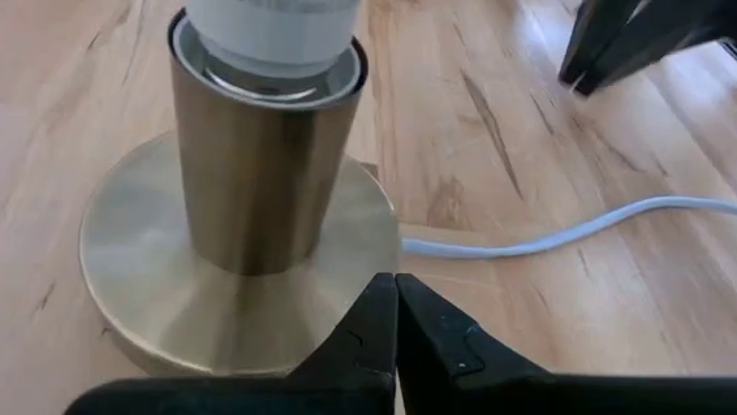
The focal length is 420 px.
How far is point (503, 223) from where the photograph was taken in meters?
0.185

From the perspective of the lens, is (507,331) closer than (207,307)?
No

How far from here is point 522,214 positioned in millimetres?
192

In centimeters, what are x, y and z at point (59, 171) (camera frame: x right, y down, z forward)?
(-10.9, -1.3, 14.6)

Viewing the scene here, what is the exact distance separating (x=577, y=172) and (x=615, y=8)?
13.5 cm

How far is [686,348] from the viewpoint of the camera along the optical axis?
168 mm

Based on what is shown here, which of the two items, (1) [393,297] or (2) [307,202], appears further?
(2) [307,202]

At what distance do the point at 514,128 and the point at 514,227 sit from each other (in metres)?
0.073

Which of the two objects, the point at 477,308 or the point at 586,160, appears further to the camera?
the point at 586,160

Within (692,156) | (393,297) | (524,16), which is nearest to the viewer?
(393,297)

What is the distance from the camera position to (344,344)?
0.066m

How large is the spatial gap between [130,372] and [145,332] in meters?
0.016

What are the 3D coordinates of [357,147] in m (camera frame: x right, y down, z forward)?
(-0.005, -0.027, 0.192)

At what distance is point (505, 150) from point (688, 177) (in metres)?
0.121

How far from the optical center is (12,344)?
10.9 cm

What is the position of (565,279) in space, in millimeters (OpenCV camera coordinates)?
(82, 30, 174)

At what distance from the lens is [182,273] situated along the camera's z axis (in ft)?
0.385

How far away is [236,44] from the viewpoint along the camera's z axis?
7.5 centimetres

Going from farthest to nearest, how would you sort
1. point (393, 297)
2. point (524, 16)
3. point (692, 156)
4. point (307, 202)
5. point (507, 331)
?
point (524, 16), point (692, 156), point (507, 331), point (307, 202), point (393, 297)

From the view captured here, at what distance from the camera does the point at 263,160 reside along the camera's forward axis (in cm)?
9.1

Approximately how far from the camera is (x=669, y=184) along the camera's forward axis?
23.9 centimetres

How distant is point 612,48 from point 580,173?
135 mm

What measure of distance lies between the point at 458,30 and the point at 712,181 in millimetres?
183
